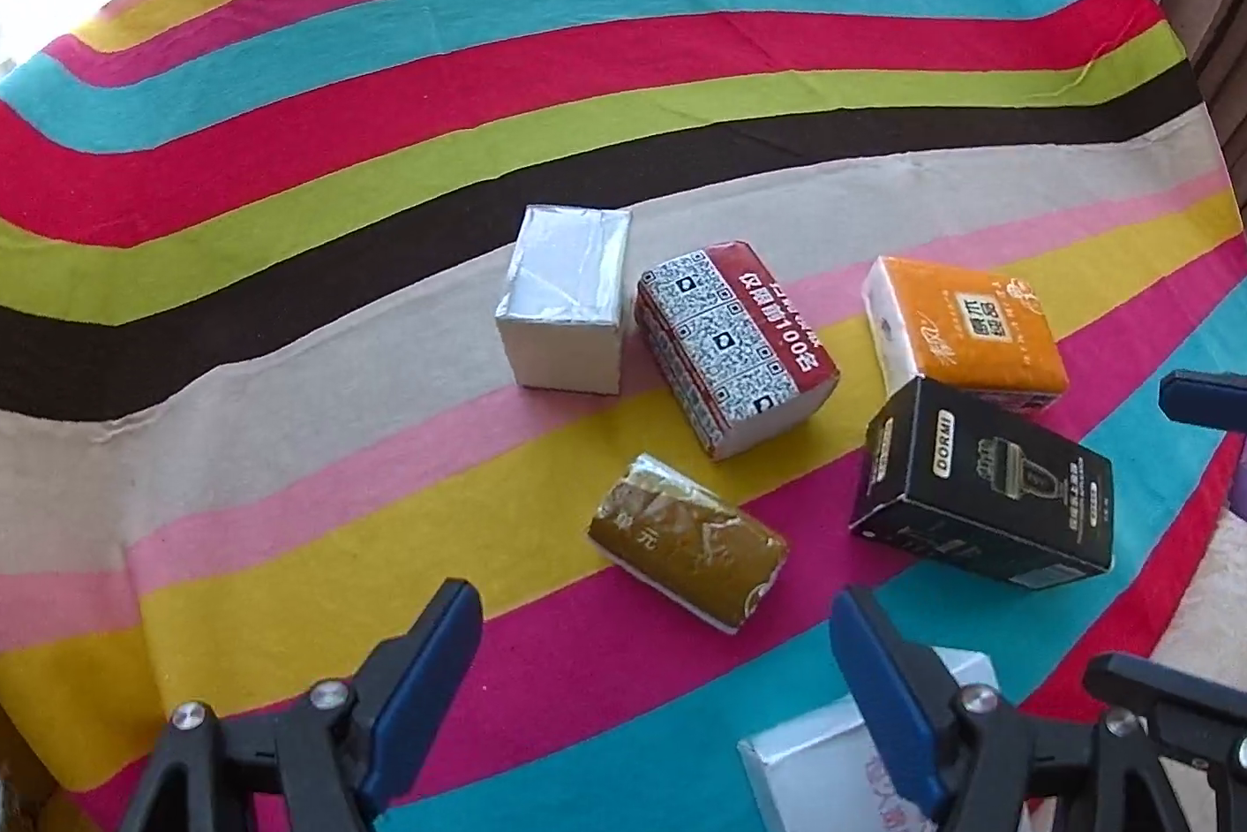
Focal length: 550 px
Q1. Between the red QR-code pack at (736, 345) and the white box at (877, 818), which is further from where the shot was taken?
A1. The red QR-code pack sits farther back.

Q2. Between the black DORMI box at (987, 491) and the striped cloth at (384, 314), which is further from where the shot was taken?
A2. The striped cloth sits farther back.

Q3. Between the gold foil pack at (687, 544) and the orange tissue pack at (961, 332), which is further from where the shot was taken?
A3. The orange tissue pack sits farther back.

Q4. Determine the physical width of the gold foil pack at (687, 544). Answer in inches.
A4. About 1 in.

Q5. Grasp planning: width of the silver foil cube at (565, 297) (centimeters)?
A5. 3 cm wide.

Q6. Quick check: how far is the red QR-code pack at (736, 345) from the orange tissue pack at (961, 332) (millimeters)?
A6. It's about 80 mm.

